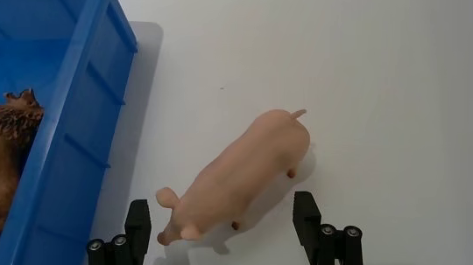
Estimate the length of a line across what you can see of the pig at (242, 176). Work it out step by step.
True size ≈ 9.6 cm
Endpoints: (158, 239), (305, 130)
Size in pixels = √((305 − 158)² + (239 − 130)²) = 183 px
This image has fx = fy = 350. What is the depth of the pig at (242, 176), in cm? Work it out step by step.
Depth = focal length × true size ÷ size in pixels = 350 × 9.6 ÷ 183 = 18.4 cm
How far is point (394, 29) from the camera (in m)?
0.247
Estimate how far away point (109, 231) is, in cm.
21.0
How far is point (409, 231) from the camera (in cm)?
18.6
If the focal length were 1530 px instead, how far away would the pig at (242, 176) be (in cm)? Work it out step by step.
Depth = focal length × true size ÷ size in pixels = 1530 × 9.6 ÷ 183 = 80.3 cm
